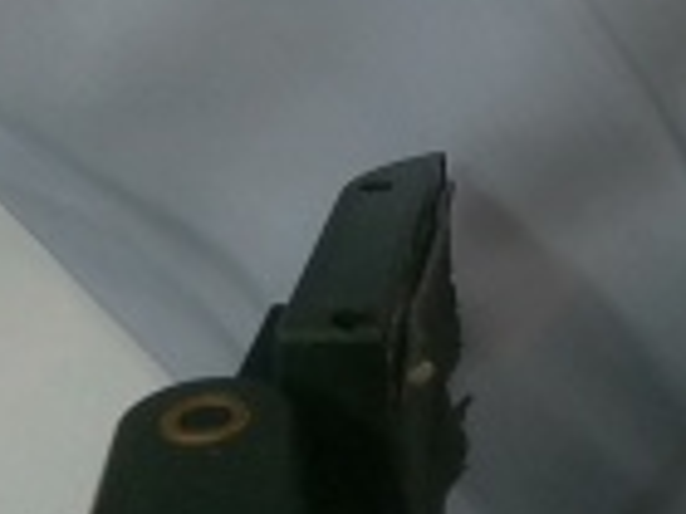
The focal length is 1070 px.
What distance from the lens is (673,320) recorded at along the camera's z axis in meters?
0.124

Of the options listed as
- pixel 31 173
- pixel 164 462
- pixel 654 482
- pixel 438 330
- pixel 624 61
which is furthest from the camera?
pixel 31 173

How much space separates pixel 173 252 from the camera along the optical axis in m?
0.147

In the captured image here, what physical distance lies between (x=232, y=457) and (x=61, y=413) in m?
0.089

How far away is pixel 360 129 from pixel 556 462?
2.07 inches

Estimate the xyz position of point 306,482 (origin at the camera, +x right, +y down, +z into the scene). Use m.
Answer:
(-0.002, 0.016, 0.076)

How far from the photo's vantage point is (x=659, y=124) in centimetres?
13.6

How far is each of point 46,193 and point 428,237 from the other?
0.272 ft

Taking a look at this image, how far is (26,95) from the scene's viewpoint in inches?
5.82

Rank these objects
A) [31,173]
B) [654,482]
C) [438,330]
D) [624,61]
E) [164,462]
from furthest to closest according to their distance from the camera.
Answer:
[31,173]
[624,61]
[654,482]
[438,330]
[164,462]

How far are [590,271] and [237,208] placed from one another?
4.7 cm

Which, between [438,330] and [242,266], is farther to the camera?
[242,266]

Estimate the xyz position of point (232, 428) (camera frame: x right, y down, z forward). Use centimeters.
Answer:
(-0.7, 1.2, 7.5)

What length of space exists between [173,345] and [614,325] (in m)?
0.058

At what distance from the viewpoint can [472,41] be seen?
0.141 metres

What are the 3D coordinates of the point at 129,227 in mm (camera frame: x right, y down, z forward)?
(-28, -4, 150)

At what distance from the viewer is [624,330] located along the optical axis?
0.123 m

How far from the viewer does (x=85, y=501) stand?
150mm

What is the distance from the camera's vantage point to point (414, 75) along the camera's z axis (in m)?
0.142

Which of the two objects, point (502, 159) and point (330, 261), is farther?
point (502, 159)

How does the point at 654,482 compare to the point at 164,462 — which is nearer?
the point at 164,462

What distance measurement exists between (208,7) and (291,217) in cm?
3.2

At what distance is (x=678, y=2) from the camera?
141mm
